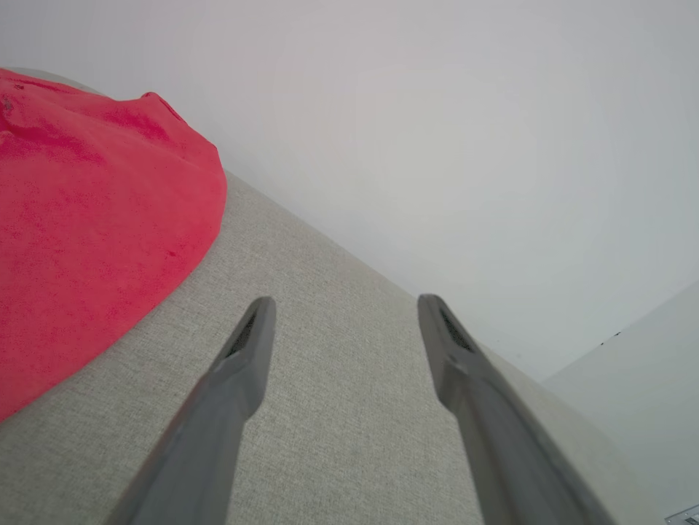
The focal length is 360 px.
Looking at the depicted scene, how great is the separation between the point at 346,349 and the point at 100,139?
0.235 metres

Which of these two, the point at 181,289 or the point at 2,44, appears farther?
the point at 2,44

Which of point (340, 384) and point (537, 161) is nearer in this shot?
point (340, 384)

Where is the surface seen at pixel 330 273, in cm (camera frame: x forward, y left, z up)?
(37.8, 1.9, -1.2)

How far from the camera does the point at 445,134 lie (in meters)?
0.543

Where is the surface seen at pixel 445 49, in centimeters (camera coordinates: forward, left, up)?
(48.2, -13.3, 29.2)

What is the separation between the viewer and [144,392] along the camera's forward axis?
0.195 m

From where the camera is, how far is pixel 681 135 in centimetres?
54.2

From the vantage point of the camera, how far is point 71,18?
462 millimetres

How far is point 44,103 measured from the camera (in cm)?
21.1

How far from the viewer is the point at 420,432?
286mm

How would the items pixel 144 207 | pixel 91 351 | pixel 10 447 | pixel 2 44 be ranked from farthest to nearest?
1. pixel 2 44
2. pixel 144 207
3. pixel 91 351
4. pixel 10 447

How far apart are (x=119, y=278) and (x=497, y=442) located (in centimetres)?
22.2

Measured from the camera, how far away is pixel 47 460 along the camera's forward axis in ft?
0.511

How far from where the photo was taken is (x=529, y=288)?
69.9 centimetres

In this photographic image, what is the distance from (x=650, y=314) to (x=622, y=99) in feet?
1.642

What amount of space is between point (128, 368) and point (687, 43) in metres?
0.762

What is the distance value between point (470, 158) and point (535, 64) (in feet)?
0.500

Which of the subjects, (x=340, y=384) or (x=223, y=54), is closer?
(x=340, y=384)

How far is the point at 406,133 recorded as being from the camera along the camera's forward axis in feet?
1.785

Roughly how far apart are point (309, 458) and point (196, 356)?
9.3cm

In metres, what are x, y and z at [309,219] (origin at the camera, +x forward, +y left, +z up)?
(0.620, 0.068, 0.073)

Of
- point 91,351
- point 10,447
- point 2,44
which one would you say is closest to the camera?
point 10,447
